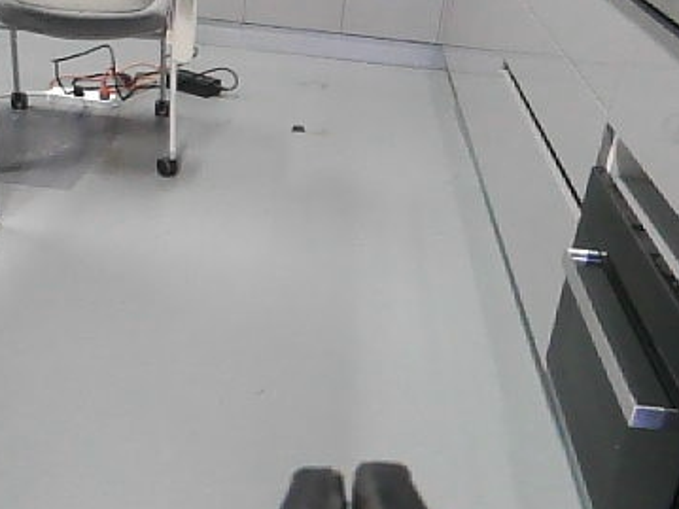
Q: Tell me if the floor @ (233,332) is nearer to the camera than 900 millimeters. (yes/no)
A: No.
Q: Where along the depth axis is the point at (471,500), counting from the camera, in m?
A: 1.500
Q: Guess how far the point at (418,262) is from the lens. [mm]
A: 2265
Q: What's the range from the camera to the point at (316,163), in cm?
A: 281.3
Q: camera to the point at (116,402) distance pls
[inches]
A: 64.6
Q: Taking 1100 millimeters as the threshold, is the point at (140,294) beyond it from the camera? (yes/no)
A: Yes.
